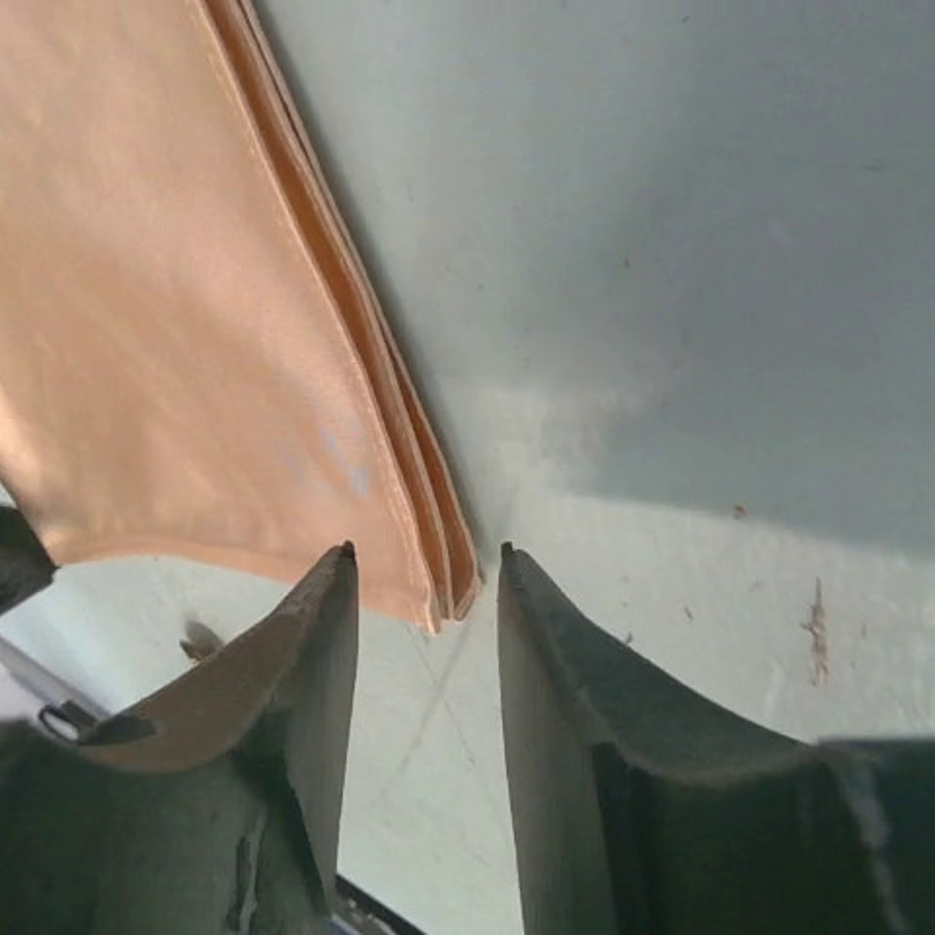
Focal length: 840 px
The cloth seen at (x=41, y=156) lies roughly fourteen centimetres from the fingertips.
